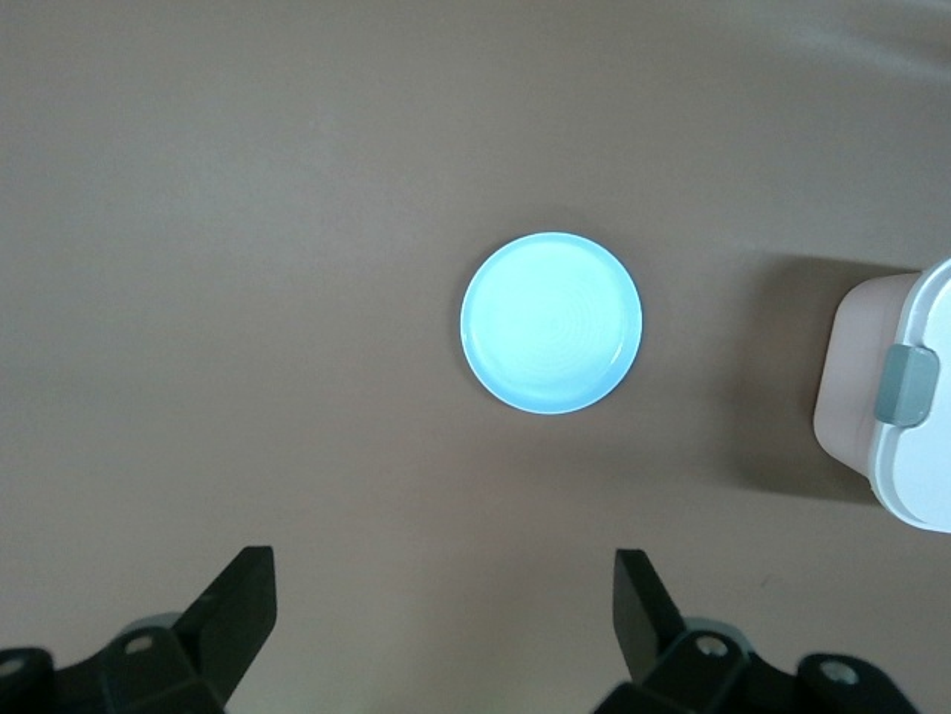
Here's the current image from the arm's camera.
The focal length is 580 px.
The real width of the blue plate at (550,322) is roughly 18.7 cm.
The distance from the camera to the blue plate at (550,322) comes out to 59.8 cm.
